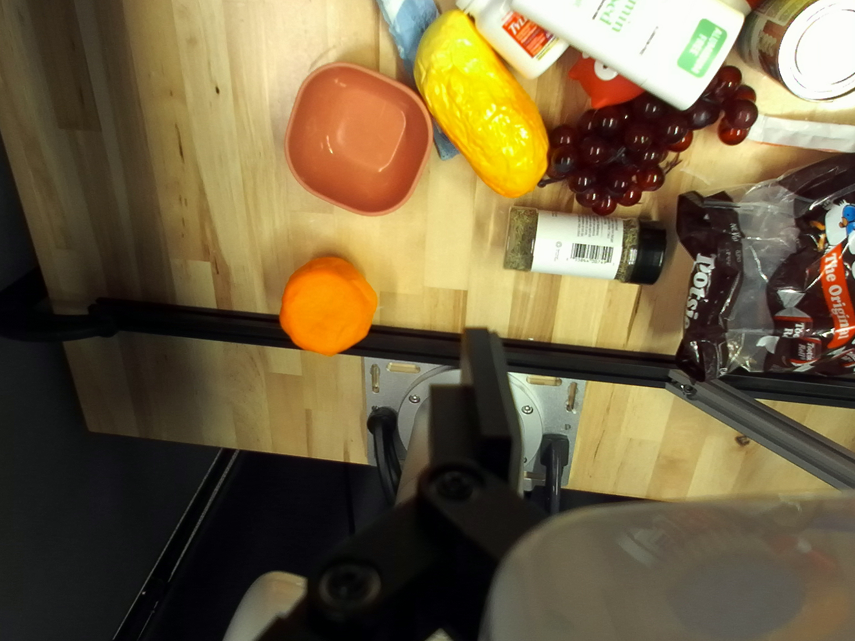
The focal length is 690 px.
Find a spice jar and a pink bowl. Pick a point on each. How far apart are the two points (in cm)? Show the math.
Spice jar: pixel (559, 243), depth ~ 46.2 cm
Pink bowl: pixel (361, 126), depth ~ 47.3 cm
Offset in the image plane ~ 15.8 cm
Depth offset = 47.3 - 46.2 = 1.1 cm
Distance = sqrt(offset in the image plane**2 + depth offset**2) = sqrt(15.8**2 + 1.1**2) = 15.8 cm
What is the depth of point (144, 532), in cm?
86.2
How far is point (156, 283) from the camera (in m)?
0.58
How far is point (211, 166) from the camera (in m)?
0.52
